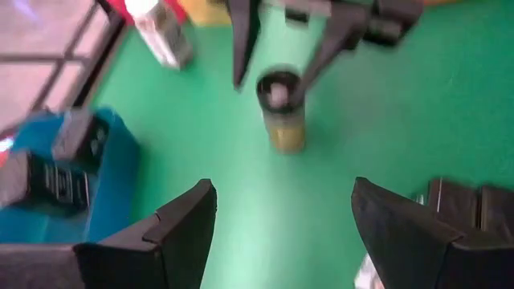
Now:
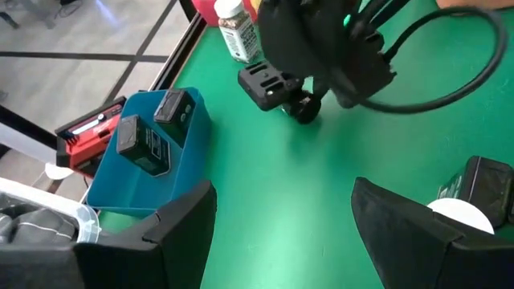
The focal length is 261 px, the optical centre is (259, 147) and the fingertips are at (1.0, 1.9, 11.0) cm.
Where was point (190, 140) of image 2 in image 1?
[108, 171]
